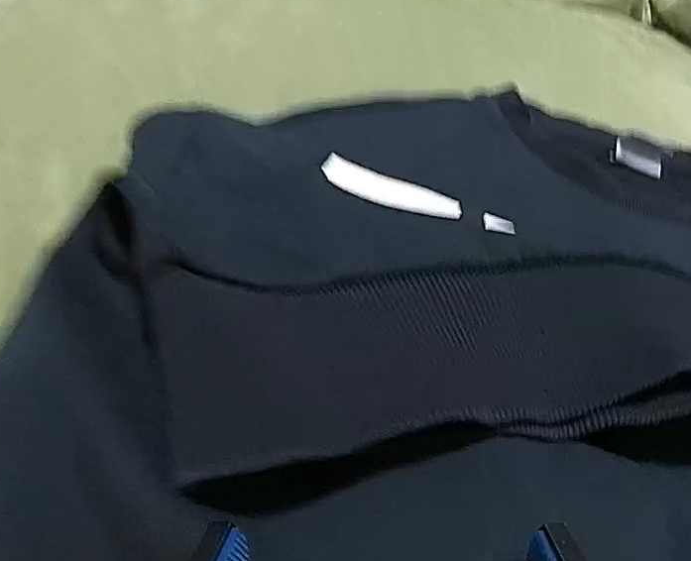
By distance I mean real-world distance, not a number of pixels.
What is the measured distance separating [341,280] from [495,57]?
12.88 inches

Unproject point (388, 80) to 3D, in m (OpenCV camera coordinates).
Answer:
(0.025, -0.125, 0.365)

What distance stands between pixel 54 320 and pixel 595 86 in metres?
0.406

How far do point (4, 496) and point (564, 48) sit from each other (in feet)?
1.636

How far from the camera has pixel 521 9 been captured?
20.27 inches

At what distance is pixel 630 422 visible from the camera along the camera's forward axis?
0.489 feet

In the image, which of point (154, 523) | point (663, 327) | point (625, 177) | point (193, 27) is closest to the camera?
point (154, 523)

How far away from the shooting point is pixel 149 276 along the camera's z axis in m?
0.147

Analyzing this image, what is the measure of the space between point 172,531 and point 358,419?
48 millimetres

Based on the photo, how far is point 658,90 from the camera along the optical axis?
44.9 cm

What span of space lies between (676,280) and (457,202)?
0.339 ft

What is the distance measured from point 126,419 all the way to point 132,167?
13.1 cm

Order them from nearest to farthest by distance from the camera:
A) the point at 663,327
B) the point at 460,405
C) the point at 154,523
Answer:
the point at 154,523
the point at 460,405
the point at 663,327

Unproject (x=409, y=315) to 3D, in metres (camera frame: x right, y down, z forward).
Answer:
(0.017, 0.009, 0.156)

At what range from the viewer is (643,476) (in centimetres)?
15.0

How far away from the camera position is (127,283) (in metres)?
0.164

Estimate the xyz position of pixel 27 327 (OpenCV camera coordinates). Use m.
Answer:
(-0.089, 0.010, 0.155)

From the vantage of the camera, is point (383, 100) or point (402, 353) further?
point (383, 100)

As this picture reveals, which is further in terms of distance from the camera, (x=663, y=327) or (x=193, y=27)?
(x=193, y=27)

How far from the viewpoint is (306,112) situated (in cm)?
30.8

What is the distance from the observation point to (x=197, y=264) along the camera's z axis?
0.150 m

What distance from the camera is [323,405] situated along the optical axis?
0.437 feet

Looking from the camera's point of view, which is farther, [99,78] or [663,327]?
[99,78]
